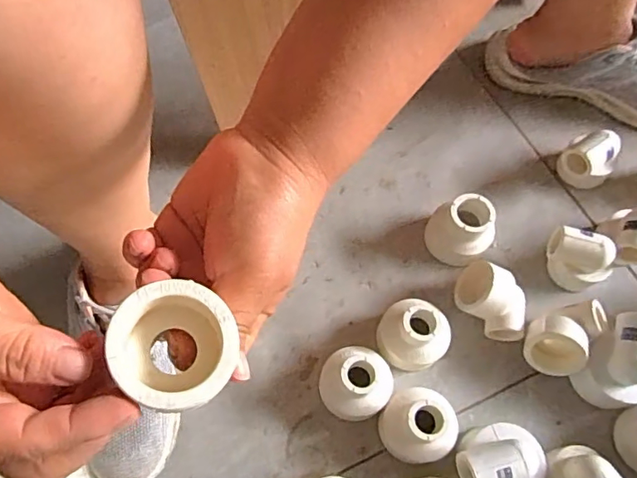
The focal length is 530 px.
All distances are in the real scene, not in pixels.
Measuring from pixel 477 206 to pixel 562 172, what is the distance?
12.6cm

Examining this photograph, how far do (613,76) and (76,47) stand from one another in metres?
0.589

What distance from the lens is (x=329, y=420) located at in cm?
48.6

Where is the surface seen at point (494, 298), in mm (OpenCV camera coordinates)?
(157, 56, 499)

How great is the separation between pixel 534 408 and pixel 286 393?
0.769 feet

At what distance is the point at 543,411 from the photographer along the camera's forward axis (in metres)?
0.515

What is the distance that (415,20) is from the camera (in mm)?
238

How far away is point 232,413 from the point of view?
0.483 meters

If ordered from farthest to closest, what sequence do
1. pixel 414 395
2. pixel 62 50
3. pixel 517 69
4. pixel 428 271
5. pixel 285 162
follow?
1. pixel 517 69
2. pixel 428 271
3. pixel 414 395
4. pixel 285 162
5. pixel 62 50

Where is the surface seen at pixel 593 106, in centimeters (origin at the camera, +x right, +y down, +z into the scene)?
(30.4, -14.4, 64.9)

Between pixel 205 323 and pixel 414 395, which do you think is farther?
pixel 414 395

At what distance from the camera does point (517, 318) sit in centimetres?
51.1

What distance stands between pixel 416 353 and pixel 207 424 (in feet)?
0.669

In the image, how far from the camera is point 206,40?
0.470 meters

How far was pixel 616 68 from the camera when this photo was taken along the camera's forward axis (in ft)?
2.033

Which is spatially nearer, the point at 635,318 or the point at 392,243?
the point at 635,318

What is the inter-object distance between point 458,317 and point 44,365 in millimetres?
417

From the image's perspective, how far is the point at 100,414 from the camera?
184 mm

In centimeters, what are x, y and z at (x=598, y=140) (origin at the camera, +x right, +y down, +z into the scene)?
(28.0, -9.6, 58.5)

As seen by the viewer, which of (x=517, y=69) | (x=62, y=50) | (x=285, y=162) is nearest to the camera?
(x=62, y=50)

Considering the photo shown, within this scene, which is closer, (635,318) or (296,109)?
(296,109)

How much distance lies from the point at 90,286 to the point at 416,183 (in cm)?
36.3

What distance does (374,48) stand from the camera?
239 mm
